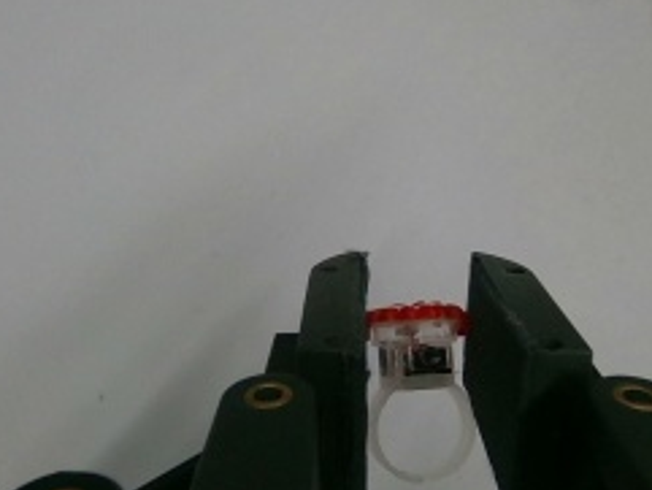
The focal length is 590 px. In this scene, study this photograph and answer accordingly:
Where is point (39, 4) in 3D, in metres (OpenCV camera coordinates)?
(-0.109, -0.091, 0.233)

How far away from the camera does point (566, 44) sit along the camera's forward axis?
234 mm

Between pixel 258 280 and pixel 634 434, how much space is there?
0.134 meters

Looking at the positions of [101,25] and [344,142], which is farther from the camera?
[101,25]

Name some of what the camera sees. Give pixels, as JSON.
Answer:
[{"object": "ring", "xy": [415, 393]}]

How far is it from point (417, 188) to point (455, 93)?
46 millimetres

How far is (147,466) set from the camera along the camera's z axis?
6.25 inches

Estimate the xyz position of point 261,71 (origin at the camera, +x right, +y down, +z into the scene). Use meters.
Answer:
(-0.024, -0.064, 0.222)

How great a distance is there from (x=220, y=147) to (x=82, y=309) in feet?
0.228

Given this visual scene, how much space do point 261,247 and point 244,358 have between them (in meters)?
0.036

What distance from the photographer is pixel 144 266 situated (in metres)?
0.185

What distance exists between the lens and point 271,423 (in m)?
0.066

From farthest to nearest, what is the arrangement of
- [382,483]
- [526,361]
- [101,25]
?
[101,25] > [382,483] > [526,361]

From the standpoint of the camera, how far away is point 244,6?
236 mm

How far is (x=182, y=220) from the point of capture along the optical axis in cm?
19.2

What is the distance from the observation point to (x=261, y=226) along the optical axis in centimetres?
19.3

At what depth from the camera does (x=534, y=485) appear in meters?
0.077

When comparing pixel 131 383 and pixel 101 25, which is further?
pixel 101 25
